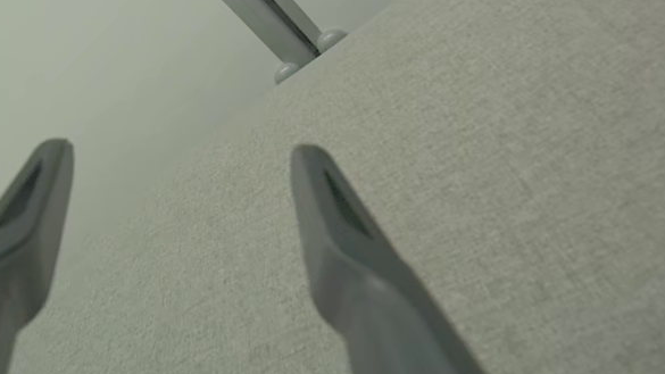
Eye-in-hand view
Distance from camera: which is greater, the surface at [215, 314] or the surface at [324, 21]?
Answer: The surface at [324, 21]
I need to know if the surface at [418, 213] is closer than 63 centimeters to the camera. (yes/no)
Answer: Yes
The surface at [222, 165] is further than the surface at [603, 333] by how much? (Unit: cm)
Answer: 20.3 centimeters
Along the optical axis, what's the offset from the surface at [538, 204] to the surface at [198, 11]? (Unit: cm)
Answer: 43.0 centimeters
How far would I have to move to get from the surface at [198, 11] to the surface at [324, 21] in a straight line? (Unit: cm)
Answer: 15.8 centimeters
distance from the surface at [603, 333] to the surface at [418, 213]? (Unit: cm)
Answer: 8.4 centimeters
How far is the surface at [222, 165] located from the surface at [215, 314]? (Unit: cm)
Answer: 13.4 centimeters
